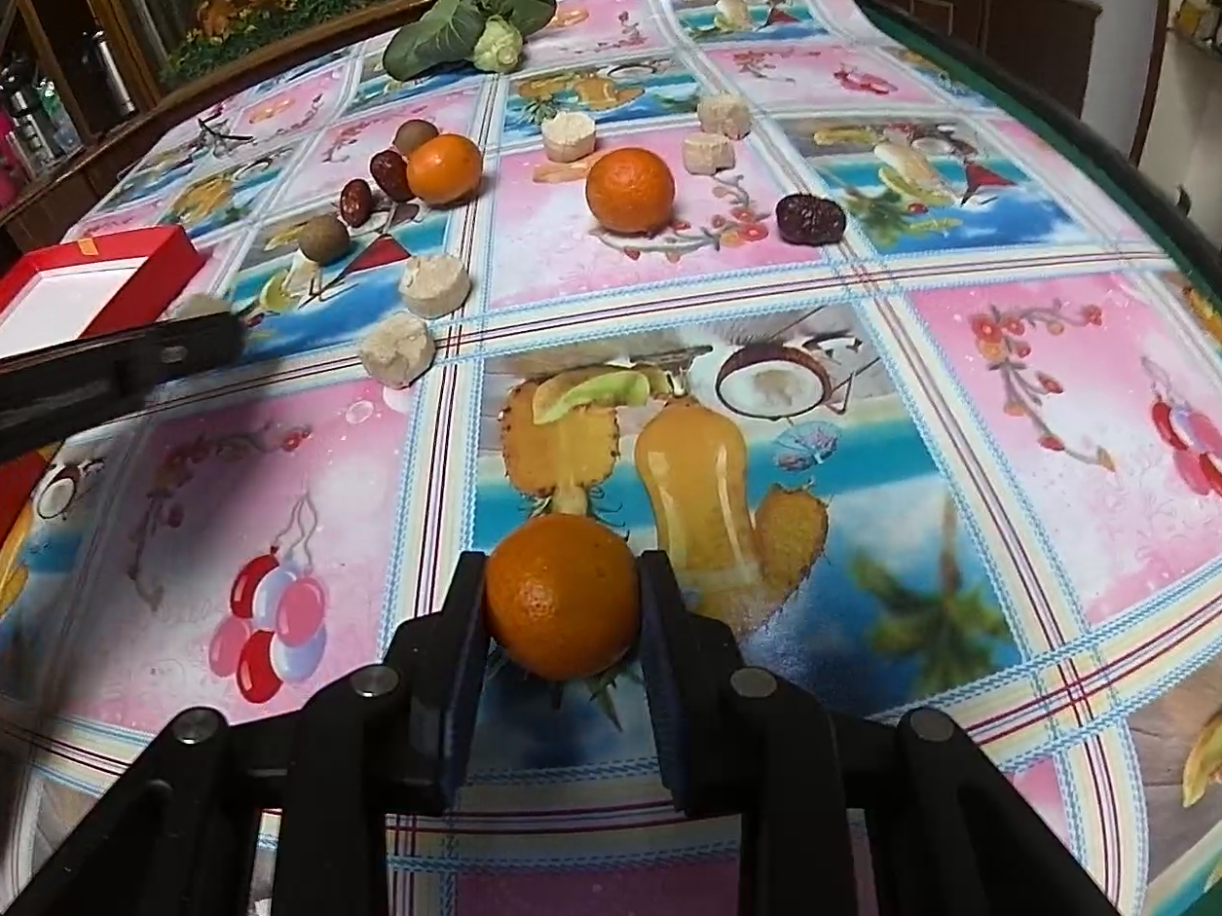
**Which horizontal direction does the dark date at (x=810, y=217) take toward the red box at (x=161, y=265) in this image, right or left?**
Left.

**Toward which side of the frame must the orange at (x=563, y=600) be moved to get to the dark date at (x=810, y=217)? Say left or right.**
Right.

**Compared with the red box at (x=161, y=265), which side is the leafy green vegetable at (x=469, y=22) on in the image, left or right?**
Right.

**compared to the red box at (x=161, y=265), is the orange at (x=563, y=600) closer to or farther from the camera?**
Closer.

**In the image, is the orange at (x=563, y=600) down or up with respect to the leafy green vegetable at (x=469, y=22)?**
Down.

**To get the leafy green vegetable at (x=469, y=22) to the dark date at (x=810, y=217), which way does it have to go in the frame: down or up?**
Down.

